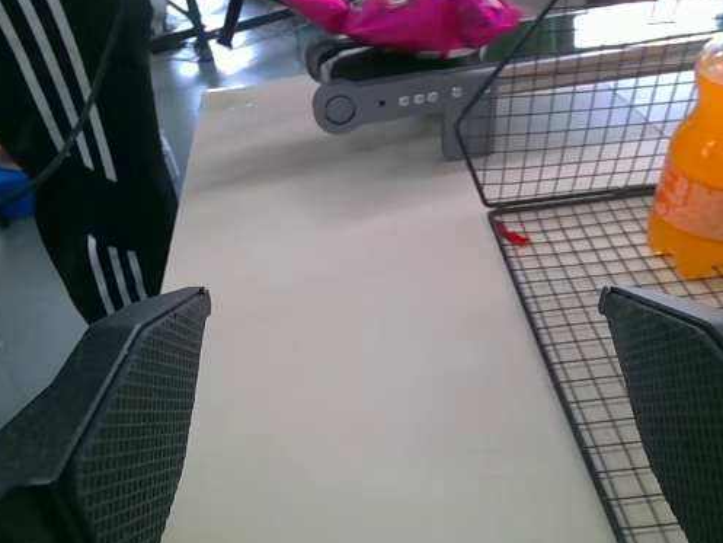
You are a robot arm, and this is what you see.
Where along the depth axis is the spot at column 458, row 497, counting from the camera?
0.252 m.
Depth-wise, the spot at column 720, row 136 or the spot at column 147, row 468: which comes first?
The spot at column 147, row 468.
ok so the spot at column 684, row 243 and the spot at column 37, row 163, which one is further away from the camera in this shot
The spot at column 37, row 163.
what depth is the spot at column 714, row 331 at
0.074 m.
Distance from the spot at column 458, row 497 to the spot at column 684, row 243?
0.196 m.
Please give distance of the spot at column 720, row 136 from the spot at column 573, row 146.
0.180 m.
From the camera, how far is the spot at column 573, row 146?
0.461 m.
